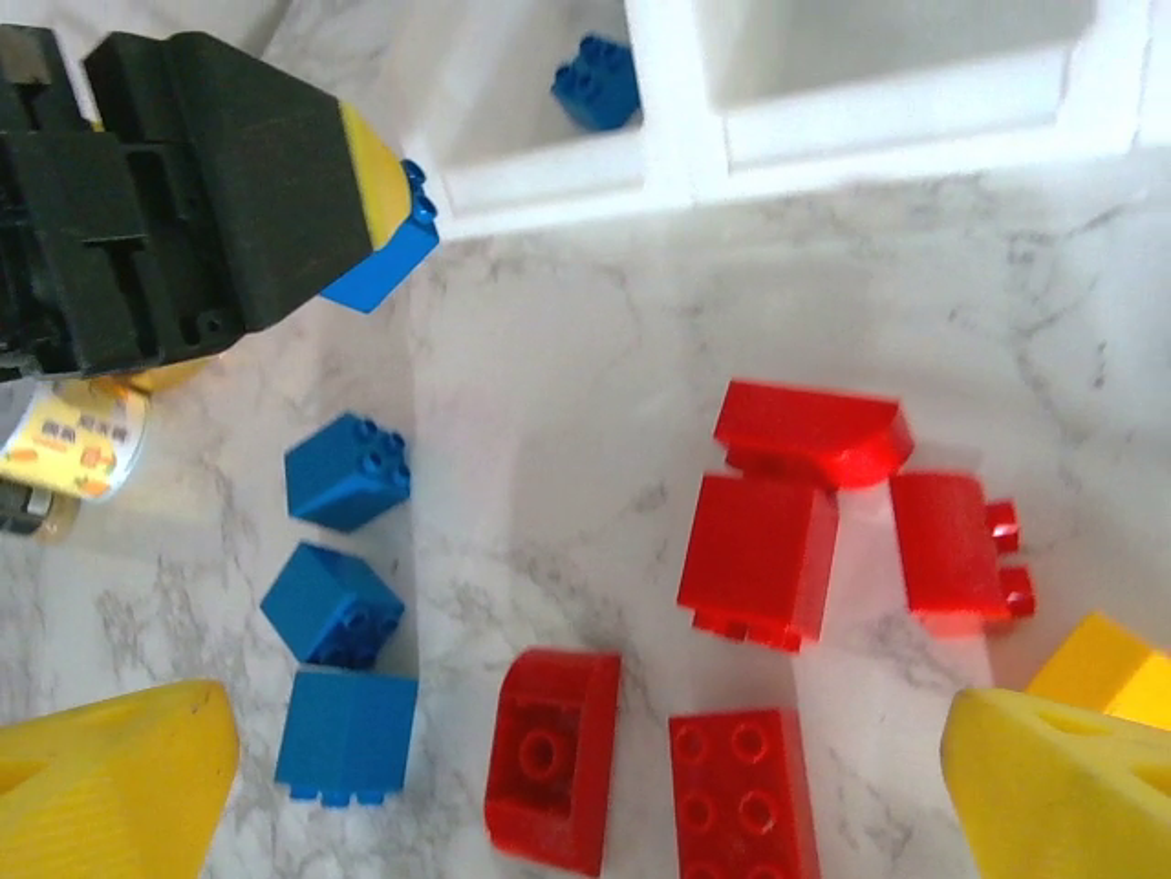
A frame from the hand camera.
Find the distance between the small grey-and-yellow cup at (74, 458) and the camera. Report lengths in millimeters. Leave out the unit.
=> 405
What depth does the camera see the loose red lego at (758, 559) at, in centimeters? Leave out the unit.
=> 18.7
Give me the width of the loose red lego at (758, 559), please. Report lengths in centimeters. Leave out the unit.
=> 4.0
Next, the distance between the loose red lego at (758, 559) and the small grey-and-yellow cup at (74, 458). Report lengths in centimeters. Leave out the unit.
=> 40.1
